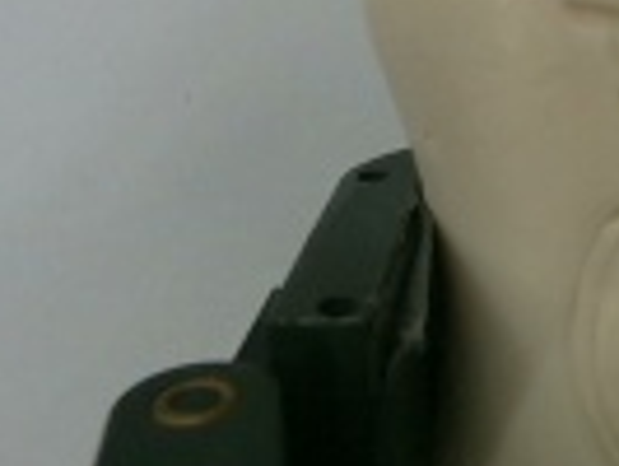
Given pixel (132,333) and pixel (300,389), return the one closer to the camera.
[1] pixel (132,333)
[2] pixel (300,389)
2
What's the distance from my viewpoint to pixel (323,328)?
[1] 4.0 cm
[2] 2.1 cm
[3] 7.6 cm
3
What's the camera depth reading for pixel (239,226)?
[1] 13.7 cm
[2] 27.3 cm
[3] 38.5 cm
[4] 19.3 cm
4
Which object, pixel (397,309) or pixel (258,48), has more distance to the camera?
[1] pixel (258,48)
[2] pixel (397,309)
1
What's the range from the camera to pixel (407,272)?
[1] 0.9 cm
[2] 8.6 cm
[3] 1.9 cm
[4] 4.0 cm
2
